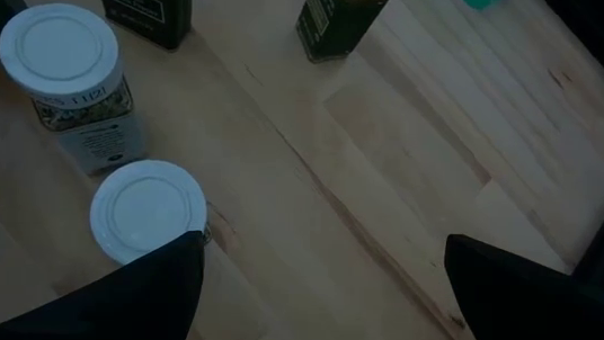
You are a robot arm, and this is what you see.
**Question:** Depth reading at the point at (49,277) in centimetres? Answer in a sentence.
**Answer:** The depth is 22 cm.

**Question:** Could you estimate how far the point at (40,66) is from the camera in centimetres? Tell me briefly.
**Answer:** Looks like 15 cm.

**Question:** am i right that the point at (598,64) is further from camera than the point at (192,329)
**Answer:** yes

**Question:** Along the viewing direction, how far away is the point at (30,6) in centimetres? Answer in a sentence.
**Answer:** The point at (30,6) sits about 26 cm away.

**Question:** What's the depth of the point at (277,248) in this frame in centimetres? Tell me briefly.
**Answer:** Looks like 26 cm.

**Question:** What depth does the camera see the point at (579,52) at in centimetres? Tell me briefly.
**Answer:** 44 cm or so.

